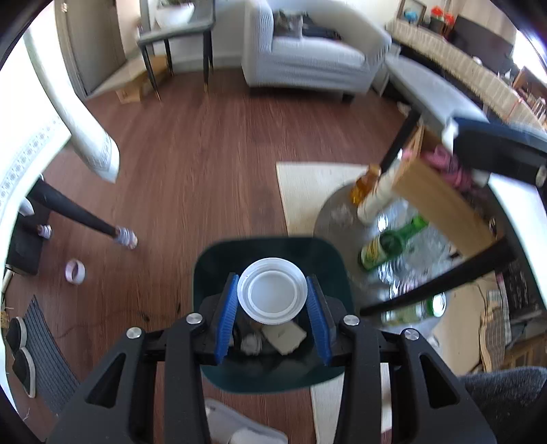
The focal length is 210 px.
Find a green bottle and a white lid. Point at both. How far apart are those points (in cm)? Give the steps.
Green bottle: at (390, 240), depth ≈ 36.4 cm
White lid: at (271, 294), depth ≈ 12.2 cm
Gap across the image ≈ 23.2 cm
Depth gap = 36.4 − 12.2 = 24.2 cm
Distance = √(gap across the image² + depth gap²) = √(23.2² + 24.2²) = 33.5 cm
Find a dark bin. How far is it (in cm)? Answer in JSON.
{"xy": [328, 259], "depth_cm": 33.2}
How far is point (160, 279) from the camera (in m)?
0.528
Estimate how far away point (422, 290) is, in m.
0.227
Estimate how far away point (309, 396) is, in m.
0.416
